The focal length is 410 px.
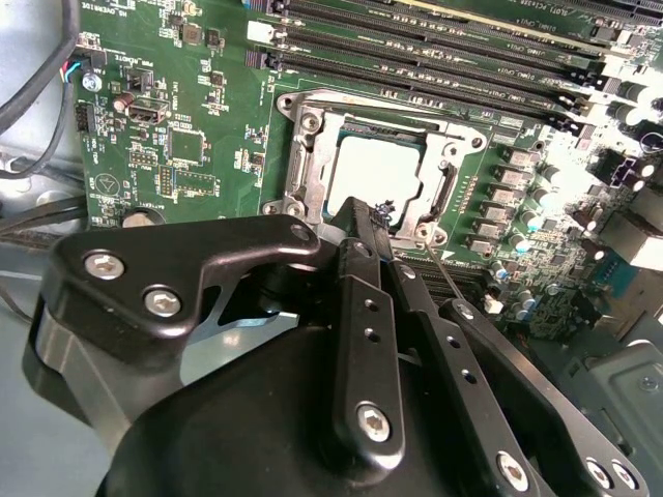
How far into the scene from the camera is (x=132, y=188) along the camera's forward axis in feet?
0.692

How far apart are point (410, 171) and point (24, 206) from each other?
0.712 ft

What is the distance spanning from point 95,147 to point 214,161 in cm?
5.8

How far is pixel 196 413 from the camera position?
0.060 metres

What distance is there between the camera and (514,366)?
10.0 cm

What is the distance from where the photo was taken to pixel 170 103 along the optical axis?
7.42 inches

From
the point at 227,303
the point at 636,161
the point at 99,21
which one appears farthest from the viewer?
the point at 636,161

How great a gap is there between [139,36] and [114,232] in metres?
0.133

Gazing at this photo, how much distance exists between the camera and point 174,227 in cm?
9.1

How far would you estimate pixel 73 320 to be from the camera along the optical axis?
0.068 meters

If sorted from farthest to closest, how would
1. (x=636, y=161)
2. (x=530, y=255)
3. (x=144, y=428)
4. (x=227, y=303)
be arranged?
(x=530, y=255)
(x=636, y=161)
(x=227, y=303)
(x=144, y=428)

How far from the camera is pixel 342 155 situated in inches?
7.70

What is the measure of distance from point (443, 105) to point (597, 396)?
0.171 m

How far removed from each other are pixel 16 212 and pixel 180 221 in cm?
10.1

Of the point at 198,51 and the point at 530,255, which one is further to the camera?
the point at 530,255

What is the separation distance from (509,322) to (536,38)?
0.169 meters

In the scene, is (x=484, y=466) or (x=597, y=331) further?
(x=597, y=331)

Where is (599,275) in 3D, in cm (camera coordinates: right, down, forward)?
(16.2, 1.8, 24.4)

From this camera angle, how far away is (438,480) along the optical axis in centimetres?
6.5

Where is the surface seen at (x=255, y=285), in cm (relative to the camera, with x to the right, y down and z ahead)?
(-2.0, 1.0, 10.8)

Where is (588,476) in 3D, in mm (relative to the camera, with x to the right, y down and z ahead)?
(48, 42, 75)

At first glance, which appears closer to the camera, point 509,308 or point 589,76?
point 589,76

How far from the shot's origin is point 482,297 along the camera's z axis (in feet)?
0.787
